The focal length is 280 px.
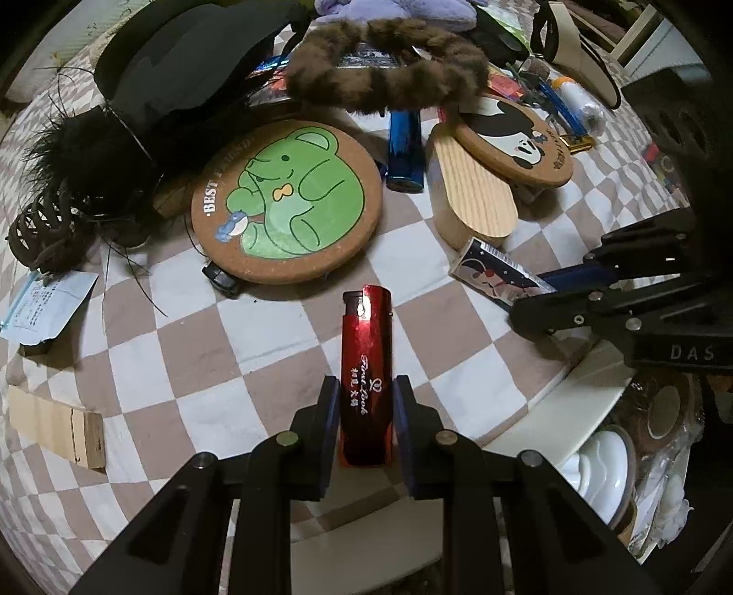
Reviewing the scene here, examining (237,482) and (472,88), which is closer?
(237,482)

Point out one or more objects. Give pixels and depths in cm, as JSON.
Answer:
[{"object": "green bear coaster", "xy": [287, 206], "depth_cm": 12.1}, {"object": "red lighter", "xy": [367, 371], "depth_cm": 11.3}]

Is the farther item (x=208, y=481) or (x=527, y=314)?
(x=527, y=314)

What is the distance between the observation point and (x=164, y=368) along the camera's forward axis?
11.4cm

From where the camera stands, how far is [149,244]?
0.130 meters

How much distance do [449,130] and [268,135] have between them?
0.106 metres

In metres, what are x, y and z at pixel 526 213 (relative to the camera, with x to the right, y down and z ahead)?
(0.108, -0.067, 0.157)

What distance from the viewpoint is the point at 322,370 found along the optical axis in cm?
12.3

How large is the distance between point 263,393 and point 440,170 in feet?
0.472

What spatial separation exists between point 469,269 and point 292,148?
110 mm

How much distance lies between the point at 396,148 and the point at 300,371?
142 mm

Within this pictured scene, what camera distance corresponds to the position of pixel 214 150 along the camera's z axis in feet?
0.394

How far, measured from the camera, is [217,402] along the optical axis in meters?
0.114

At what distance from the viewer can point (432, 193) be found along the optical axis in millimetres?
148

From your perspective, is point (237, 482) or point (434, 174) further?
point (434, 174)

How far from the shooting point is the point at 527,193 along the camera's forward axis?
0.153m

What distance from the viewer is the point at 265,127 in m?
0.127

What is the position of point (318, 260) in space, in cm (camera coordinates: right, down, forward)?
(-2.0, -2.3, 12.0)
